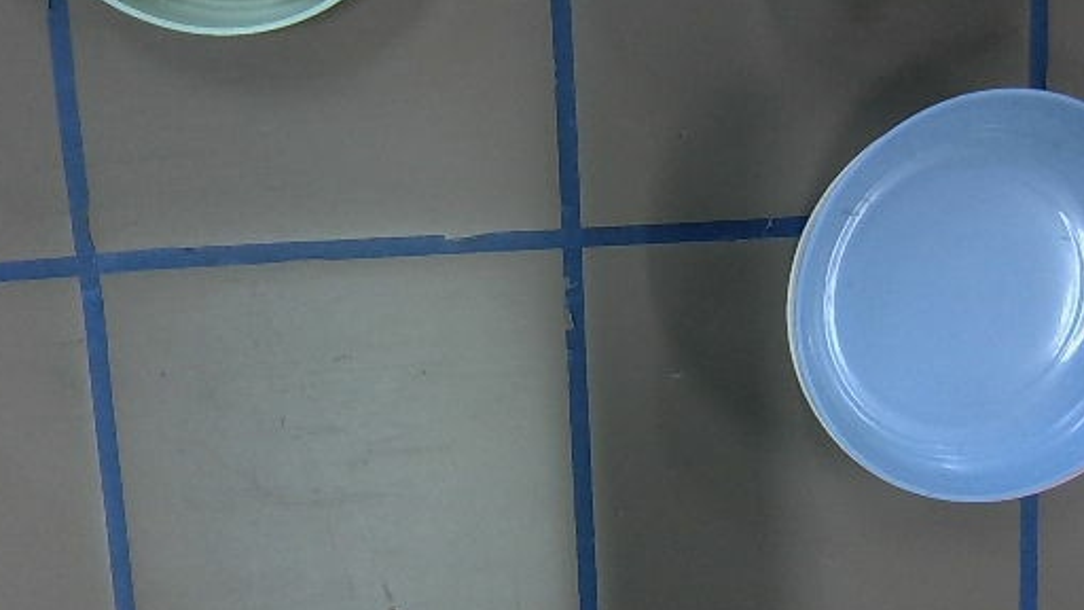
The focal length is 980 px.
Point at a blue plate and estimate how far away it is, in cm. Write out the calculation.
Position in the image: (989, 278)
Opposite edges: (904, 121), (1078, 470)
Size in pixels = √((1078 − 904)² + (470 − 121)²) = 390 px
Actual size ≈ 20.1 cm
Depth = focal length × actual size / size in pixels = 980 × 20.1 / 390 = 50.5 cm
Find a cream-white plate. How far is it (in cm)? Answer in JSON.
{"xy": [227, 1], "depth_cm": 47.1}
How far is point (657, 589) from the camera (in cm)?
53.0
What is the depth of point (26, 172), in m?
0.486
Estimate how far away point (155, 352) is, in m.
0.499
